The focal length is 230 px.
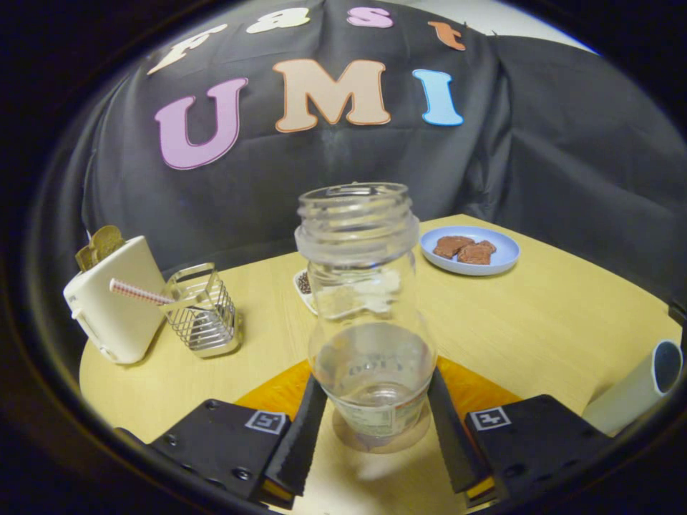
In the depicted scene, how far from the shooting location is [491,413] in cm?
5.6

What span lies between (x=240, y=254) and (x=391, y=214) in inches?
24.11

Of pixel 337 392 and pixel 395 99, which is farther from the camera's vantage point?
pixel 395 99

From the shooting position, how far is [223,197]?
53.5cm

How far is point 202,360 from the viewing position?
23.2 centimetres

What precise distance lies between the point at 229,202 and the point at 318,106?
14.59 inches

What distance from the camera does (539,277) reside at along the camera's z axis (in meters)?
0.346

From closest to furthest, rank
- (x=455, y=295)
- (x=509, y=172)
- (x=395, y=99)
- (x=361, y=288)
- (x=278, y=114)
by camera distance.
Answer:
1. (x=361, y=288)
2. (x=455, y=295)
3. (x=278, y=114)
4. (x=395, y=99)
5. (x=509, y=172)

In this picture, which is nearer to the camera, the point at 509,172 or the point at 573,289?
the point at 573,289

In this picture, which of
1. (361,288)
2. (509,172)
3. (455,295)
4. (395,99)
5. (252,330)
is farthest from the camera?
(509,172)

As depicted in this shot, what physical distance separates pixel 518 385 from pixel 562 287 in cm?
29.4

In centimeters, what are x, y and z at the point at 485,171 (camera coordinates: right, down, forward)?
(61.9, -46.2, 85.2)

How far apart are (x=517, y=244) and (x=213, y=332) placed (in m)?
0.578

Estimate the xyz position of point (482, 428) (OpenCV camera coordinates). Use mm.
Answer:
(45, 69, 49)

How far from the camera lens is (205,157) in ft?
1.553

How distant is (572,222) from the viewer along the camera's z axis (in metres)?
0.632

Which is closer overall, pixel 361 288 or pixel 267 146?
pixel 361 288

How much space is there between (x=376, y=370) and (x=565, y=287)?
467mm

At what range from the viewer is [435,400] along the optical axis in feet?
0.294

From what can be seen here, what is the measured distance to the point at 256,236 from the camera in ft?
1.983

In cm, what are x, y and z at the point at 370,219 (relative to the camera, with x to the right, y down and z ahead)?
(0.8, -1.4, 7.2)

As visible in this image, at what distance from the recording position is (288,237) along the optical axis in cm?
63.4

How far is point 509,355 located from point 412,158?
67.7 cm
